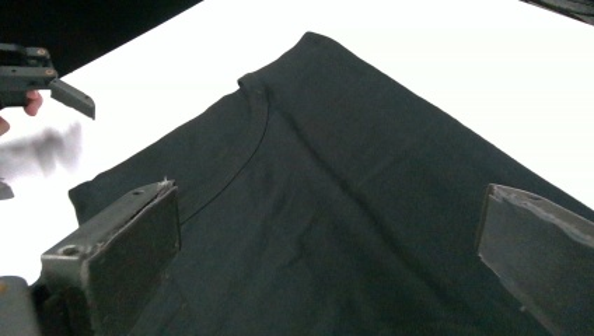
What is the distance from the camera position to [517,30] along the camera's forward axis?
0.299 meters

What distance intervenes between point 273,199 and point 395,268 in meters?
0.104

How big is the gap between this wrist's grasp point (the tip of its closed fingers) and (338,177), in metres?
0.136

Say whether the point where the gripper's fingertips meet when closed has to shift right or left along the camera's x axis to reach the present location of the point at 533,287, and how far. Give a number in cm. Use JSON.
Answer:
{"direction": "right", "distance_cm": 4.8}

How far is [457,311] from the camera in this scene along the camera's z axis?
0.599 feet

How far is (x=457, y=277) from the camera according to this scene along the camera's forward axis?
192 mm

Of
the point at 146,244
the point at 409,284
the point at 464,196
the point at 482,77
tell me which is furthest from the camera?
the point at 482,77

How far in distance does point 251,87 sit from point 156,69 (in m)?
0.143

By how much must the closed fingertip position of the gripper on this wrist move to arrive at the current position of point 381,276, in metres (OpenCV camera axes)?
(0.047, 0.065, 0.088)

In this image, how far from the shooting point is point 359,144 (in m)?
0.259

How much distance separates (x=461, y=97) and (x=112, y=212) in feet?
0.932

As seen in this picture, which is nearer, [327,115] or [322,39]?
[327,115]

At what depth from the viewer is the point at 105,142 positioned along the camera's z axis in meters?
0.324

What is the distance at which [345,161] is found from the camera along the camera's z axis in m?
0.253

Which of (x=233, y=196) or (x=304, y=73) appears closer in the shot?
(x=233, y=196)

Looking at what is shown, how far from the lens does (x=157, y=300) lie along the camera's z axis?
217 mm

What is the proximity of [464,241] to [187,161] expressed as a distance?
0.773 ft

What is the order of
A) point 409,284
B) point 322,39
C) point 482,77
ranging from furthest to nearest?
point 322,39 > point 482,77 > point 409,284

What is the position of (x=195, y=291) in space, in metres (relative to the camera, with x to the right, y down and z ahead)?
(-0.072, 0.088, 0.216)

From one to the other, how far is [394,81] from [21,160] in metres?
0.404

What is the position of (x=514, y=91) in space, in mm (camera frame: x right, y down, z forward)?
(190, -66, 262)

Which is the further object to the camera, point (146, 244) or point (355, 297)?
point (355, 297)

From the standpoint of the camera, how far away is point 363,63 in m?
0.310

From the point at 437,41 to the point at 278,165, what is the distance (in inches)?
8.33

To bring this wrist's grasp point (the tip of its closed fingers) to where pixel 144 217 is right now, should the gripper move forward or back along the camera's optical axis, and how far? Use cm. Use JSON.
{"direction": "back", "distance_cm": 4.0}

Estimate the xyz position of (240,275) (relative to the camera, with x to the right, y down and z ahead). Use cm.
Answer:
(-4.0, 7.6, 21.6)

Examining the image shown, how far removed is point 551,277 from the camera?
6.8cm
